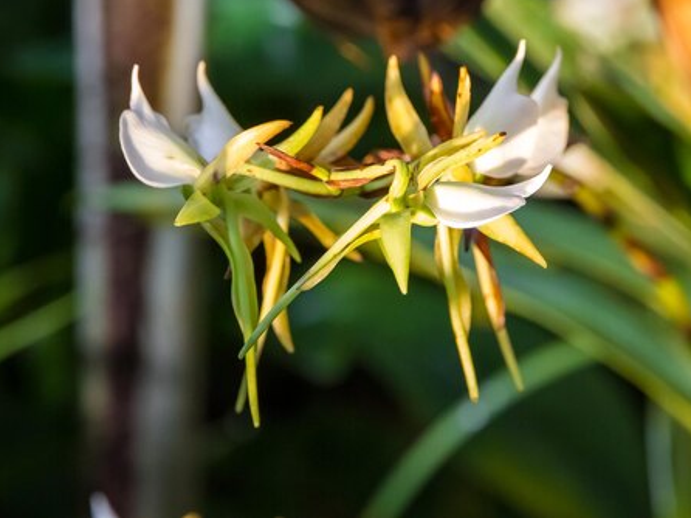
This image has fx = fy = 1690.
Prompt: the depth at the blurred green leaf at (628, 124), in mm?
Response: 509 millimeters

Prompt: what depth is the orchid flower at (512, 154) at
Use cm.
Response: 35 centimeters

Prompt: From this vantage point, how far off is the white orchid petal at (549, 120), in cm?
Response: 36 centimeters

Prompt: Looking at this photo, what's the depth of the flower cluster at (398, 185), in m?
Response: 0.31 meters

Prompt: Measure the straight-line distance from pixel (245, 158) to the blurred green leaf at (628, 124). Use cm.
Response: 21 centimeters

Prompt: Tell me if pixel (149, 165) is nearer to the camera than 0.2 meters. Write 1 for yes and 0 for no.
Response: 0

